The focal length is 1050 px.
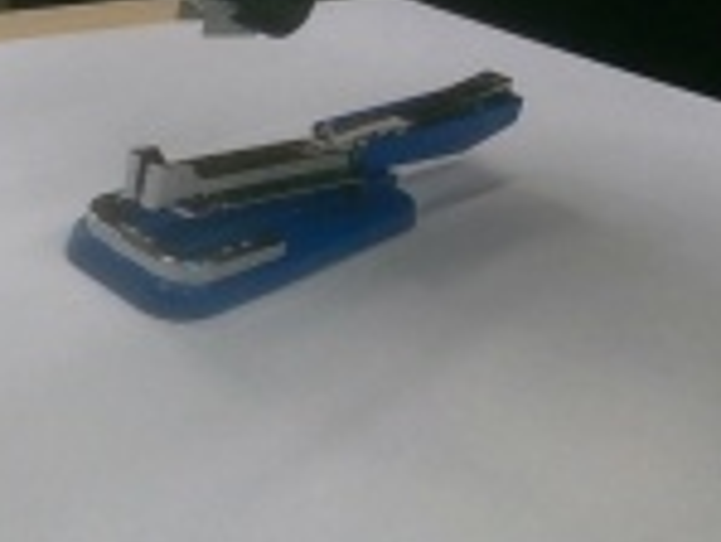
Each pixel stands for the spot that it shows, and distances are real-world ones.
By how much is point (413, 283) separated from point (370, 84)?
210mm

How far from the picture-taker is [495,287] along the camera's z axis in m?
0.379

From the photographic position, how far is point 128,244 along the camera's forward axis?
31.0 cm

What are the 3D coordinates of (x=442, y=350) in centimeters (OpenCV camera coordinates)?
(2.3, 2.4, 33.2)

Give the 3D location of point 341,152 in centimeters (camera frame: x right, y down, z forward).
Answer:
(-0.8, -4.2, 37.8)

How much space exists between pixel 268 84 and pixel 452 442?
0.271 m

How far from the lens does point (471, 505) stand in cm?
26.7

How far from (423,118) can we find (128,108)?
12.6 cm

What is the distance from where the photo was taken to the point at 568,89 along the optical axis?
622 millimetres

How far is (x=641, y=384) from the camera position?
0.342m

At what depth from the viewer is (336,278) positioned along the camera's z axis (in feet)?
1.162

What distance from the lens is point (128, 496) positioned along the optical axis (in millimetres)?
236

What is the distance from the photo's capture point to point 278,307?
32.8 centimetres

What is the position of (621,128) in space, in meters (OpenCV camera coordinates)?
(0.128, -0.074, 0.575)

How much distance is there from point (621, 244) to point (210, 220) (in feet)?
0.612

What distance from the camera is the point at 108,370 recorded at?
0.276 metres

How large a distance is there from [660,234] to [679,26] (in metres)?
0.583
